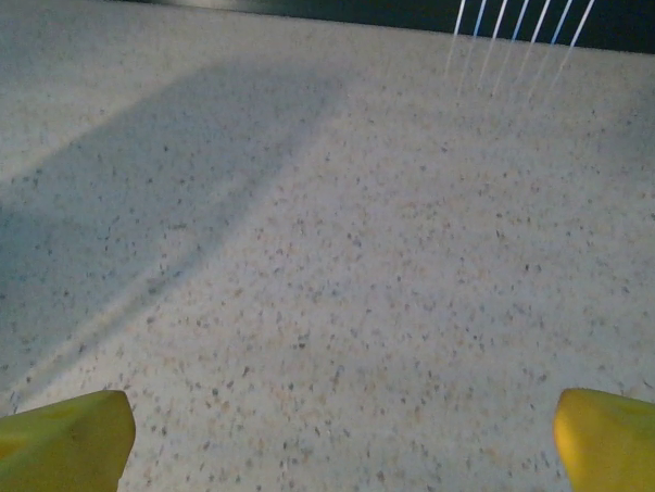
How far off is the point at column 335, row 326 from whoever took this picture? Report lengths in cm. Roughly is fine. Somewhere near 21 centimetres.
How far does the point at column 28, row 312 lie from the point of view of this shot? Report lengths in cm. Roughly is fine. Close to 21 centimetres.
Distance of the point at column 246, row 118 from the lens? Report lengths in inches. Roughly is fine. It's roughly 12 inches from the lens.
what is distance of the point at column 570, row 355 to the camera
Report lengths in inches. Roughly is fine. 8 inches.
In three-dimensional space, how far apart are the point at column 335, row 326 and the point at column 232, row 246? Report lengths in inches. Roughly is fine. That's roughly 3 inches.
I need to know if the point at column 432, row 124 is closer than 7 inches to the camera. nope
